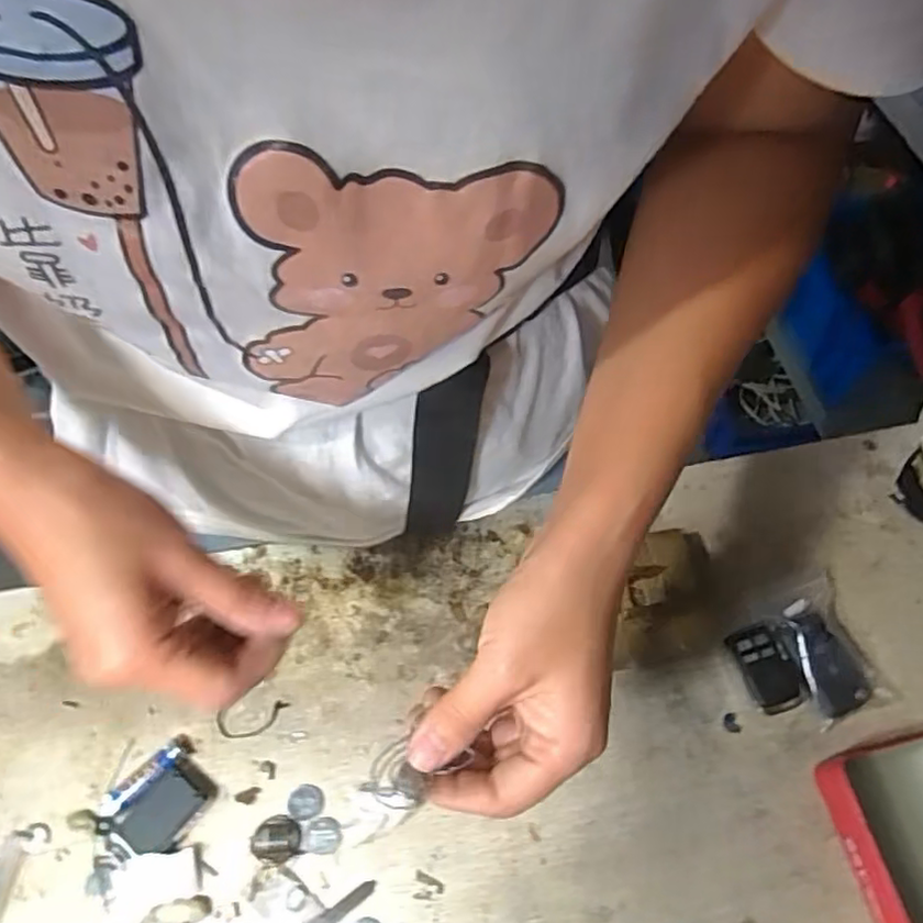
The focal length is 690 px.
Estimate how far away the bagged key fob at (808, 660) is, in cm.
43.1
